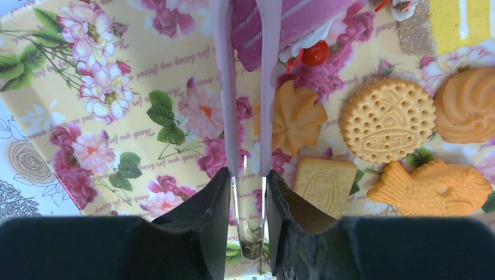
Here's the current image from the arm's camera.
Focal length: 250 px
<question>Would the stamped rectangular biscuit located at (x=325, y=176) survive a crop that discards the right half of the image? Return JSON.</question>
<answer>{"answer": "no"}</answer>
<question>From the camera's view, is it false that the stamped rectangular biscuit is to the right of the gripper? Return JSON.</question>
<answer>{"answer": "no"}</answer>
